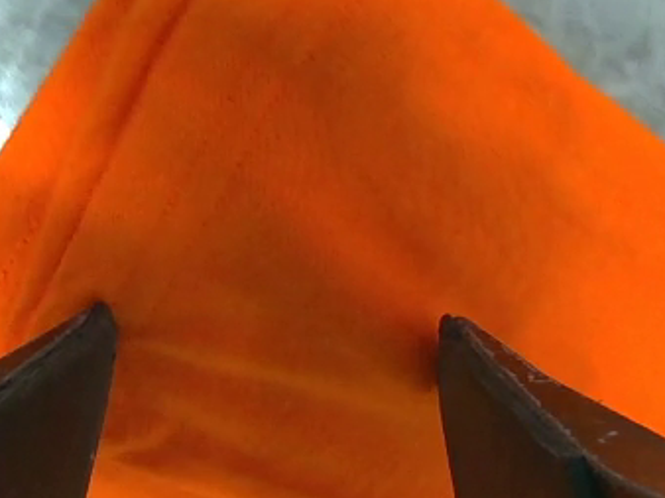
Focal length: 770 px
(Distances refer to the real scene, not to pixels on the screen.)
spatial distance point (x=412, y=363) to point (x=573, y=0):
77mm.
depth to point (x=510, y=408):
99mm.
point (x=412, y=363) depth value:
162mm.
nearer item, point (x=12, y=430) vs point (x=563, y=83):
Point (x=12, y=430).
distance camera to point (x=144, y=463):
161mm.
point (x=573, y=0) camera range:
144mm.
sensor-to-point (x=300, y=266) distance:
150mm.
